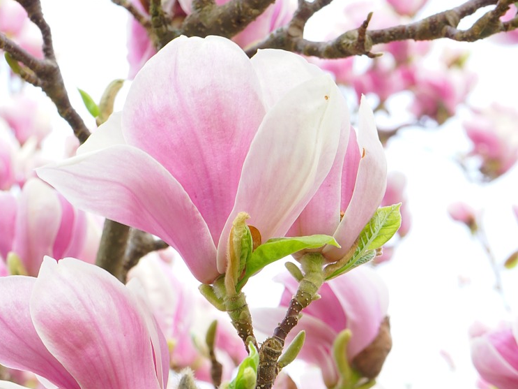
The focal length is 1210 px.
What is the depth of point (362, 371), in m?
0.572
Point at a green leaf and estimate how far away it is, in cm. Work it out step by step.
Location: (282, 251)
Edge pixels: (246, 265), (330, 235)
Span in pixels = √((330 − 246)² + (265 − 235)²) = 89 px
True span ≈ 2.8 cm
Depth = focal length × true span / span in pixels = 1210 × 2.8 / 89 = 38.1 cm
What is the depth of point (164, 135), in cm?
37.3
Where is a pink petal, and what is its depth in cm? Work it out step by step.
Location: (197, 119)
Edge pixels: (185, 38), (215, 240)
Span in pixels = √((215 − 185)² + (240 − 38)²) = 204 px
True span ≈ 6.2 cm
Depth = focal length × true span / span in pixels = 1210 × 6.2 / 204 = 36.8 cm
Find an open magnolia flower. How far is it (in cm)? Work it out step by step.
Location: (226, 151)
Edge pixels: (41, 167), (378, 146)
Span in pixels = √((378 − 41)² + (167 − 146)²) = 338 px
True span ≈ 10.4 cm
Depth = focal length × true span / span in pixels = 1210 × 10.4 / 338 = 37.2 cm
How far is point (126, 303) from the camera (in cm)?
38.4
